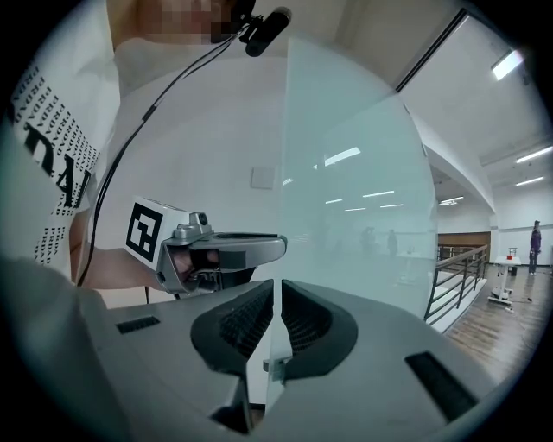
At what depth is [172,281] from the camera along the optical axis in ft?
0.358

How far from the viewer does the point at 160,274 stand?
4.16 inches

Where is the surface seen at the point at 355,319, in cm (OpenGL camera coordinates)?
(3.6, -4.7, -4.6)

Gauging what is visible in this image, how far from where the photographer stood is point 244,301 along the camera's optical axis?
7.2cm

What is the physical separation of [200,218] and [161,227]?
6.4 cm

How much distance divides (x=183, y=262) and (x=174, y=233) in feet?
0.115

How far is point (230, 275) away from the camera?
15.6 centimetres

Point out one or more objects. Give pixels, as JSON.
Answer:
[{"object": "frosted pane", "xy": [362, 198]}, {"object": "railing", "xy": [459, 276]}]

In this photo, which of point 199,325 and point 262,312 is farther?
point 262,312

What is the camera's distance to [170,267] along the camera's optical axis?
109 millimetres

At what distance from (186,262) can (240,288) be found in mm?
87

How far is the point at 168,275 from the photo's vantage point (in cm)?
10.8

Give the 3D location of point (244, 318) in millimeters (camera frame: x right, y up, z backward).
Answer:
(-20, -62, -68)

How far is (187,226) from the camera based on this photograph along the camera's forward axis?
0.144 meters

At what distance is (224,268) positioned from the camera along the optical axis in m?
0.132

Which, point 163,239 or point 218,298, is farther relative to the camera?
point 163,239

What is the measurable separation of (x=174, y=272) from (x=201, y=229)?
0.239 ft

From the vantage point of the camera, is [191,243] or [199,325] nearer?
[199,325]
